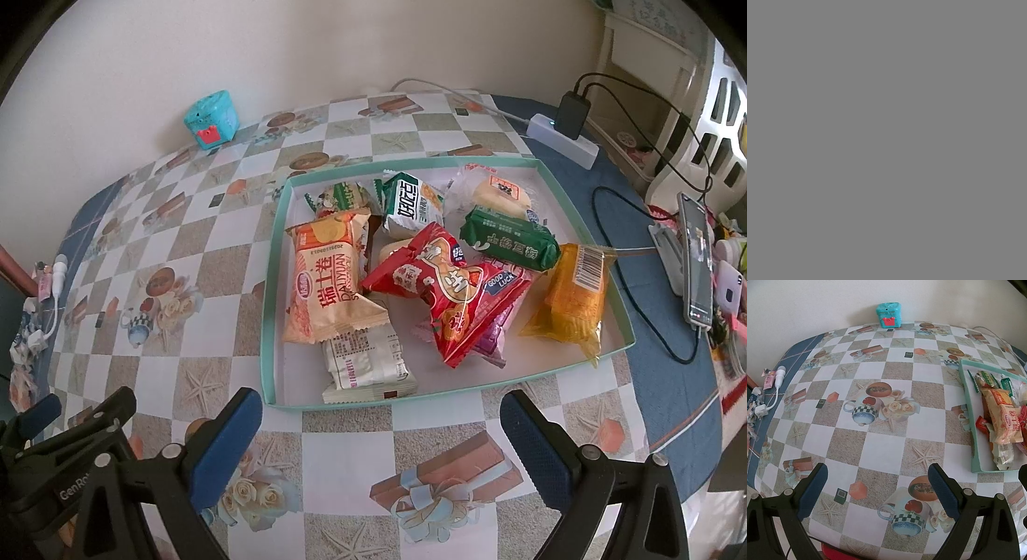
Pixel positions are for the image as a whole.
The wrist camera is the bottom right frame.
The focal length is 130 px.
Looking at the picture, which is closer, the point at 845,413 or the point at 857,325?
the point at 845,413

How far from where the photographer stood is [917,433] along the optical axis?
0.215 meters

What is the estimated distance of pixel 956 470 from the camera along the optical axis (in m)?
0.178

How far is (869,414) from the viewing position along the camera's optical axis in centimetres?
24.3

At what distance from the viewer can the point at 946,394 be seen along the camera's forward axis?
241 millimetres

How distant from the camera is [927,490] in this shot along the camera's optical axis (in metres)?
0.171

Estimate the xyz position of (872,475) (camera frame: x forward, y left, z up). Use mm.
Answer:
(193, 23, -87)

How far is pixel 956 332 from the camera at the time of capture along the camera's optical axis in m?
0.345

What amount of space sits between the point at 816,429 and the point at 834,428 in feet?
0.153

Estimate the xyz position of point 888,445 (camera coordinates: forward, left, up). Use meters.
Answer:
(0.212, -0.003, -0.042)

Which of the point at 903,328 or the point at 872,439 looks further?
the point at 903,328

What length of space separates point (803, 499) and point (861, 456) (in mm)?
154

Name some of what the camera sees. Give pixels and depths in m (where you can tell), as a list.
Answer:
- orange swiss-roll pack [1003,418]
- shallow mint-green tray [967,400]: 0.215 m
- teal cube box [889,315]: 0.342 m

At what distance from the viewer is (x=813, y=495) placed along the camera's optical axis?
70mm

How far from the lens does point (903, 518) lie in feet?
0.509

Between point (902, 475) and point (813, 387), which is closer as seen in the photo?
point (902, 475)

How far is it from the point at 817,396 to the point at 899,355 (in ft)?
0.749

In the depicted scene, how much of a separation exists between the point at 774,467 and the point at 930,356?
1.561ft
